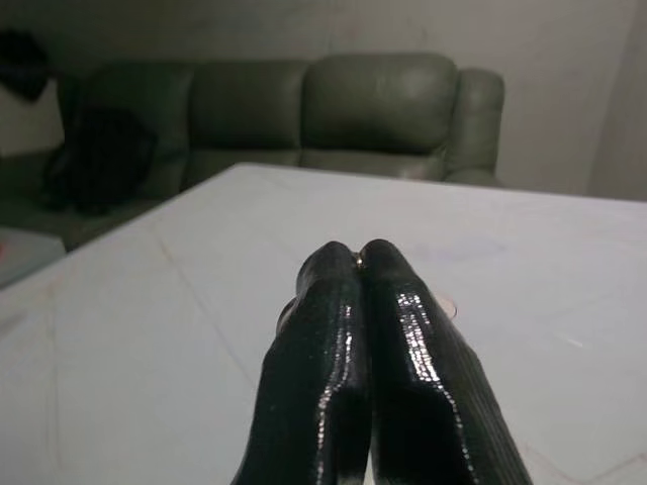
> Measured from the camera, is the point at (x=178, y=285) farther than the point at (x=339, y=178)? Answer in JSON.
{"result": false}
> Measured from the camera, is the point at (x=510, y=267) farther than the point at (x=546, y=427)? Answer in JSON.
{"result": true}
> Measured from the camera, is the point at (x=308, y=268) farther than the point at (x=135, y=427)? Answer in JSON.
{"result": false}
